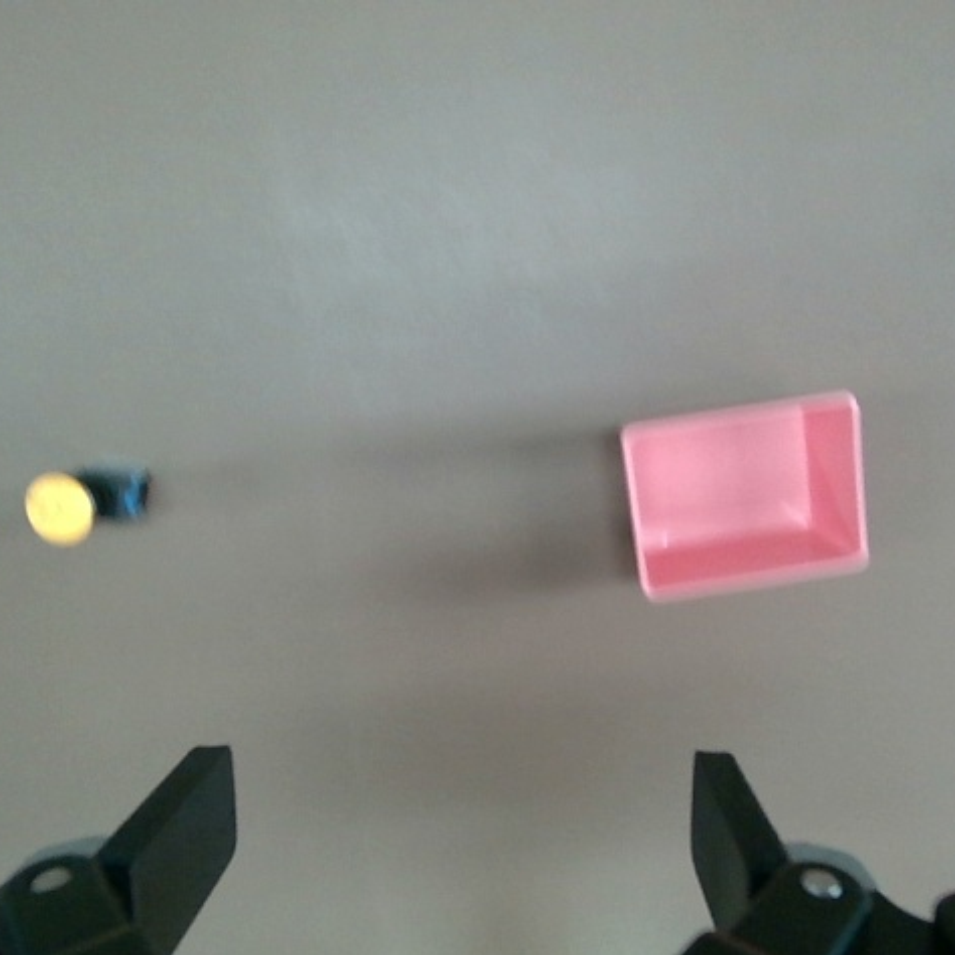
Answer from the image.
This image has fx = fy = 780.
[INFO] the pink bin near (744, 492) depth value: 0.55 meters.
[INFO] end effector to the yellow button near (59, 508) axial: 0.31 meters.
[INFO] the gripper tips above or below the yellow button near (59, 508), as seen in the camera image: Below.
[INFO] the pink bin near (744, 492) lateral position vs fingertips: Right by 0.17 meters.
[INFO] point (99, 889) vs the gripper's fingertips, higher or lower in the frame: Lower.
